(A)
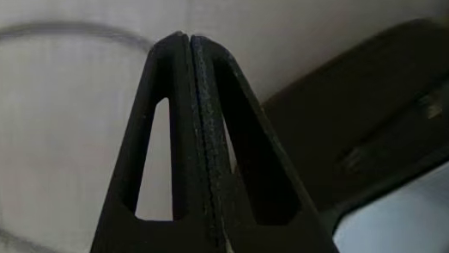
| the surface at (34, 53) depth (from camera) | 50.1 cm |
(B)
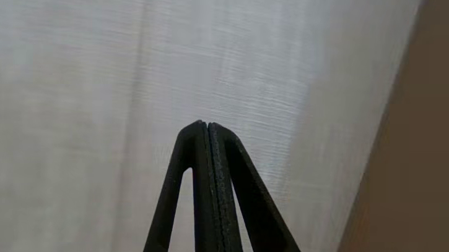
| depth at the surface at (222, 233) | 8.4 cm |
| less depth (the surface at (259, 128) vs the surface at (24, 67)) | the surface at (24, 67) |
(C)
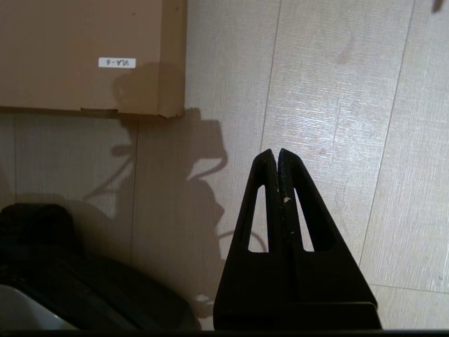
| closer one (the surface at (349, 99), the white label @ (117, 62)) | the white label @ (117, 62) |
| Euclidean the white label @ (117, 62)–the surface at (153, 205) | 25.8 cm |
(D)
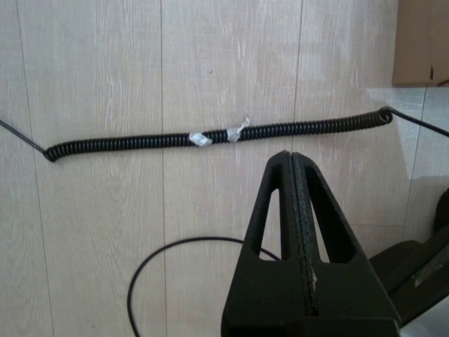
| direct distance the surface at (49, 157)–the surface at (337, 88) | 46.0 cm |
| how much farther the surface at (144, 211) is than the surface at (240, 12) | 7.3 cm |
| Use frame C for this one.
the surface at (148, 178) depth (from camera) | 51.6 cm |
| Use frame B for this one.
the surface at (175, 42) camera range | 24.0 cm |
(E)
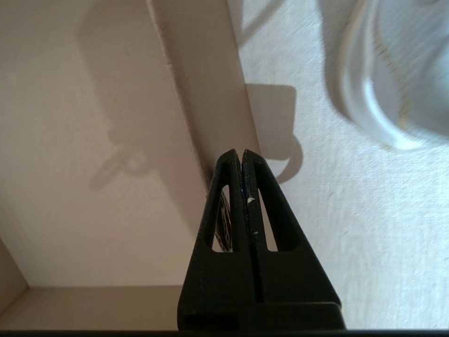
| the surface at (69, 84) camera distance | 23.8 cm |
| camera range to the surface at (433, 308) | 26.4 cm |
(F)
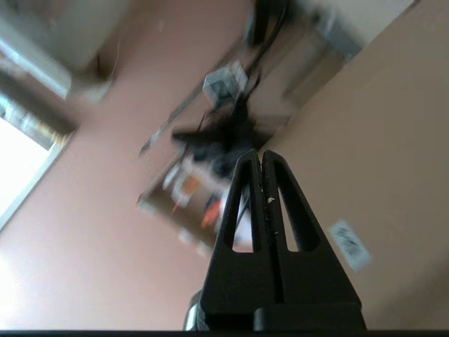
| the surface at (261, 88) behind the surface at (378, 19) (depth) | 62.6 cm |
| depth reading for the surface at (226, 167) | 42.4 cm |
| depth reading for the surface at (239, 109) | 43.5 cm |
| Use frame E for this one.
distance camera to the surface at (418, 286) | 25.7 cm |
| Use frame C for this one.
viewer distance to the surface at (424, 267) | 50.3 cm |
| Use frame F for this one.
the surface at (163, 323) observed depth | 187.9 cm |
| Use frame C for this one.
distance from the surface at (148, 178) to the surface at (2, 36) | 25.7 cm |
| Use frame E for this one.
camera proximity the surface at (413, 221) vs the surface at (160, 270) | the surface at (413, 221) |
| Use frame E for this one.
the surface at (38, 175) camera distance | 28.6 cm |
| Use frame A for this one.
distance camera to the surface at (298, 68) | 55.4 cm |
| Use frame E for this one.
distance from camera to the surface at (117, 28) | 21.3 cm |
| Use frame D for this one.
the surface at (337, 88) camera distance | 48.2 cm |
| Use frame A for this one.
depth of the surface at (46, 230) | 63.6 cm |
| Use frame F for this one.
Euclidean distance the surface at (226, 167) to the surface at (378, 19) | 65.4 cm |
